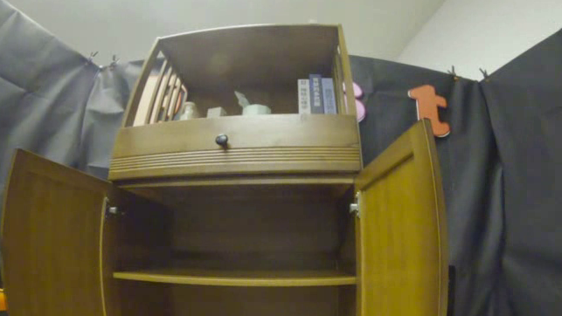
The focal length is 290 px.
(1) Compared with pixel <336, 257>, is pixel <491, 57> farther from the camera?
Solution: Yes
(2) From the camera, how far is pixel <222, 128>? Reply in plain English.
Solution: That's 22.4 inches.
(3) Between pixel <426, 122> and pixel <222, 128>, what's the distance? Reply in plain English.
Solution: My estimate is 15.8 inches.
(4) What's the depth of pixel <528, 142> in this frame? Reply in plain English.
Solution: Approximately 32.7 inches.
